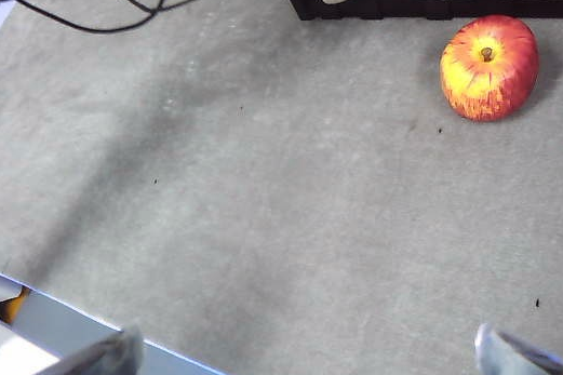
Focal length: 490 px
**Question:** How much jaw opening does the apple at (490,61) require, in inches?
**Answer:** about 2.7 inches

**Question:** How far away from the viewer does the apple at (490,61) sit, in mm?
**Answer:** about 353 millimetres

